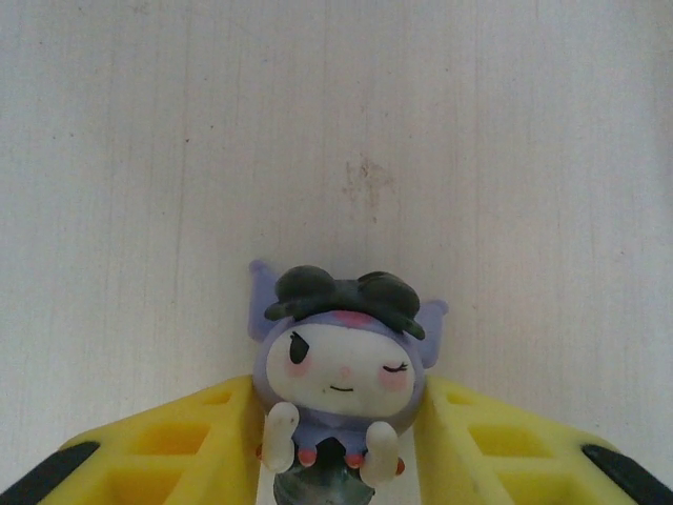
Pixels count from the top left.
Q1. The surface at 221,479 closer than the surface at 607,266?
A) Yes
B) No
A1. A

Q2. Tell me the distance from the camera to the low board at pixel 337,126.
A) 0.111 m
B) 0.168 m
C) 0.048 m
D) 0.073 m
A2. A

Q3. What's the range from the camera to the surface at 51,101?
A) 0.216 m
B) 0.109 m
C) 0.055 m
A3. B

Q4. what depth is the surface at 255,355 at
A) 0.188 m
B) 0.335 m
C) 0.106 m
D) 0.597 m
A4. C

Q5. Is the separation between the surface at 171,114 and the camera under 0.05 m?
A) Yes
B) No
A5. B

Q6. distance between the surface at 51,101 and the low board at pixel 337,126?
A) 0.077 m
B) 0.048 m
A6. A

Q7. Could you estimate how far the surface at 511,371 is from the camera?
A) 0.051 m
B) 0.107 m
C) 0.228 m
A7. B

